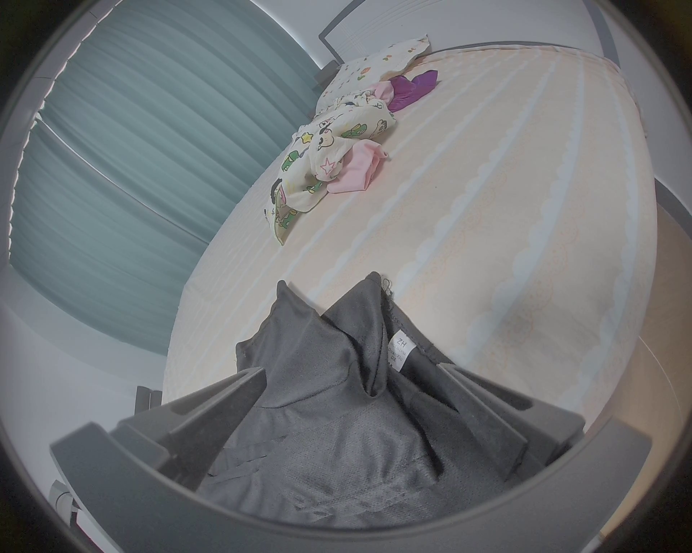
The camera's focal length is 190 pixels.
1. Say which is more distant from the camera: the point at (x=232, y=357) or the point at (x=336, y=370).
Probably the point at (x=232, y=357).
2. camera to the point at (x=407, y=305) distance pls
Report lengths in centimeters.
Looks like 14.7 cm.
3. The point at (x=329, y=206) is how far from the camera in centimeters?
The camera is 29.1 cm from the point at (x=329, y=206).
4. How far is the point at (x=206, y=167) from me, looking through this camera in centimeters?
About 108.2 cm.
